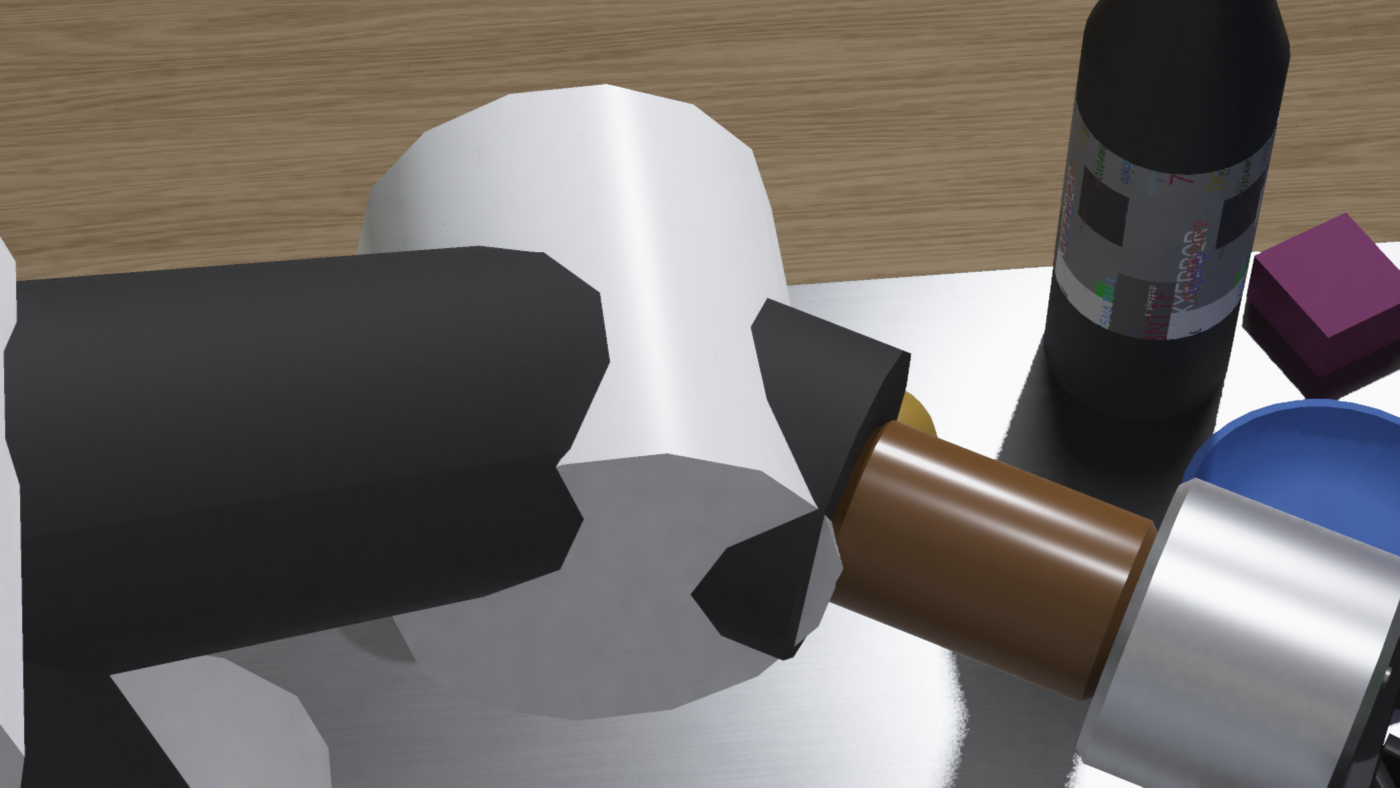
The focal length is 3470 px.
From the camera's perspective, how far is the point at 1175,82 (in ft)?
3.227

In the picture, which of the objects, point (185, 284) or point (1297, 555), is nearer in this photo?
point (185, 284)

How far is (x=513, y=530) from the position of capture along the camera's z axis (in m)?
0.792

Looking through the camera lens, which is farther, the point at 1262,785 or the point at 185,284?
the point at 1262,785

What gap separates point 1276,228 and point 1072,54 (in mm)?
185

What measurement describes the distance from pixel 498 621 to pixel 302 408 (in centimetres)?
13.1

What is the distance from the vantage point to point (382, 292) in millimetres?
774

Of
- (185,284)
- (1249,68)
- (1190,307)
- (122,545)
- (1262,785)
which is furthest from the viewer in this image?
(1190,307)

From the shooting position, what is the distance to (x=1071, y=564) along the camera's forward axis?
2.730 ft

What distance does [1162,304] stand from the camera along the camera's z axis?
1.052 m

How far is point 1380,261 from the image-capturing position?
3.648ft

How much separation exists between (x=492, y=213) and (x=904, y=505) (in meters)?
0.123

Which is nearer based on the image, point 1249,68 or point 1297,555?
point 1297,555

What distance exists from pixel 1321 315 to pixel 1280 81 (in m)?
0.123

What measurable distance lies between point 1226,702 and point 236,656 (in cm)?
34.6

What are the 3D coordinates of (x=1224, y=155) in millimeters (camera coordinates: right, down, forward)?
(151, -69, 1003)

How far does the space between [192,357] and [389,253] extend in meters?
0.114

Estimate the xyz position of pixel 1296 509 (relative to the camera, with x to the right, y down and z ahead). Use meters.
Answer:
(0.184, 0.036, 1.070)

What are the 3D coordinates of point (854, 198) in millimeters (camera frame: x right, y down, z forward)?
(94, -119, 2115)

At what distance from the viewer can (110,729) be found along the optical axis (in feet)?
2.346

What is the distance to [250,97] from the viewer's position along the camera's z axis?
2.165 meters

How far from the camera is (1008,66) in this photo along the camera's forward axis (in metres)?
2.186

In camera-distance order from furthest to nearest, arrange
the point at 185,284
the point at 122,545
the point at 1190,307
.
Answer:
the point at 1190,307, the point at 185,284, the point at 122,545
